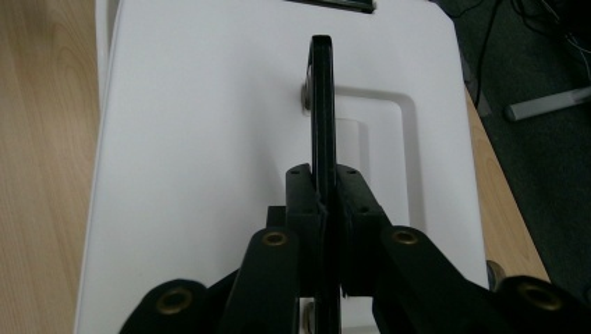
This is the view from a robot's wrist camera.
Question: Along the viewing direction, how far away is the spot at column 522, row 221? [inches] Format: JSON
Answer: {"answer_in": 15.5}

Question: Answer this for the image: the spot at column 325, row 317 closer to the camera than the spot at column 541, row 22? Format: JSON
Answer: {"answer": true}

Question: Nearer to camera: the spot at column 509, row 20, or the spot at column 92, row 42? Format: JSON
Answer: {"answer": "spot at column 92, row 42"}

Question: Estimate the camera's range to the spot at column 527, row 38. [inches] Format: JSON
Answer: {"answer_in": 53.5}

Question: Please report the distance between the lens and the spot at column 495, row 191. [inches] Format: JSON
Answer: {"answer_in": 15.5}

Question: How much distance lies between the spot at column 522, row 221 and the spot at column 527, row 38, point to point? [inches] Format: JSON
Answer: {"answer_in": 54.7}

